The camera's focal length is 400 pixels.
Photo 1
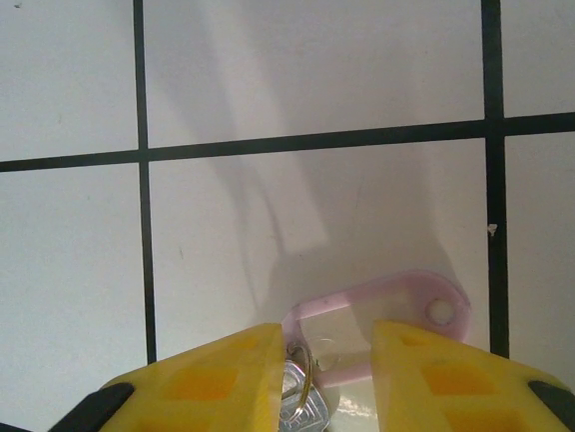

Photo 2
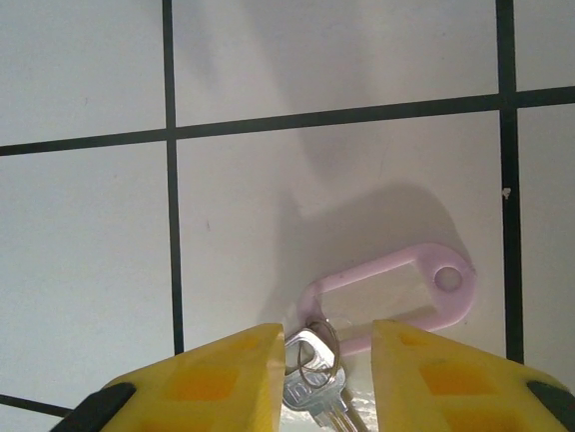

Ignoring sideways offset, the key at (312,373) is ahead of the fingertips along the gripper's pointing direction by 0.01 m.
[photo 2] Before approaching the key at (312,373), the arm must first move 0.00 m to the left and 0.02 m down.
